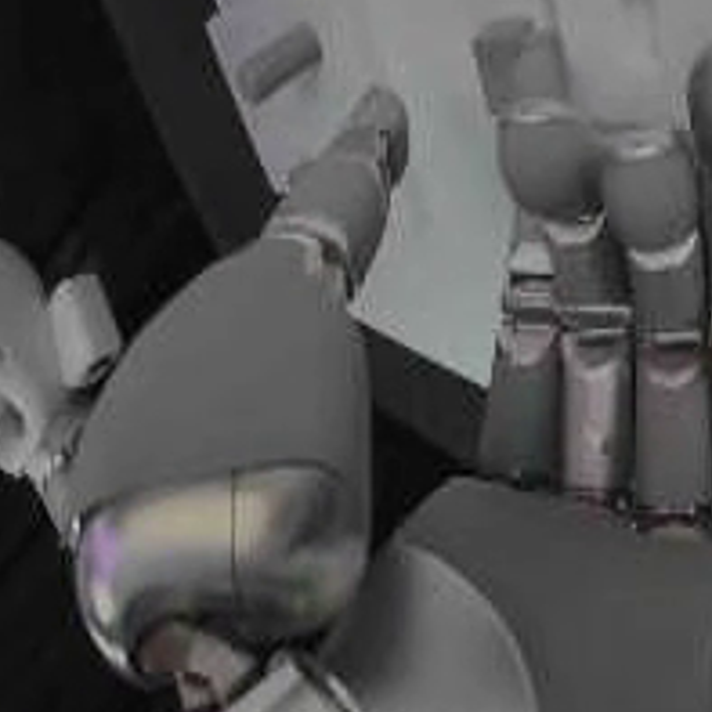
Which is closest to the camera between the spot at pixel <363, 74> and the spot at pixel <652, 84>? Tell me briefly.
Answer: Looks like the spot at pixel <652, 84>.
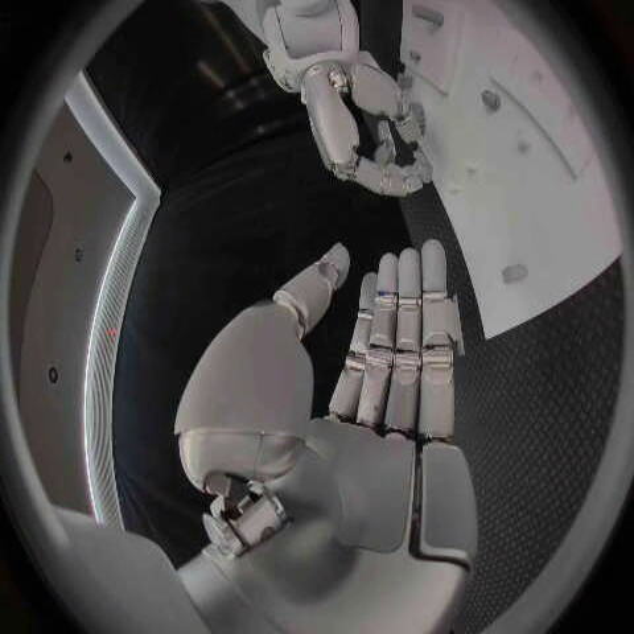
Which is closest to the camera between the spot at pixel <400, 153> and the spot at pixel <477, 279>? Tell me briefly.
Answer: Looks like the spot at pixel <477, 279>.
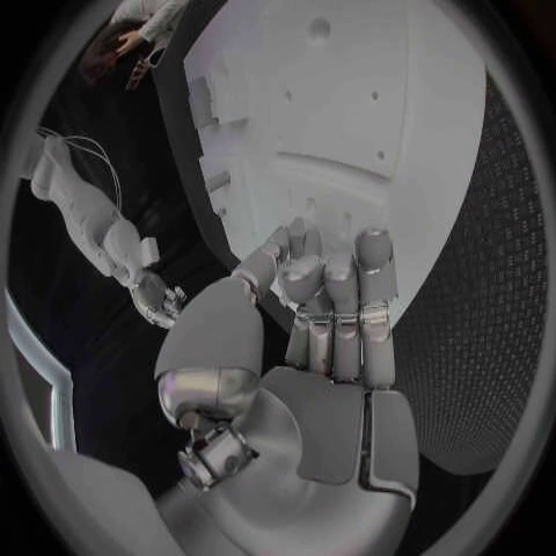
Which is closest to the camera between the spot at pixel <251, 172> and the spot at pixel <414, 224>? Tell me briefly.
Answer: Looks like the spot at pixel <414, 224>.
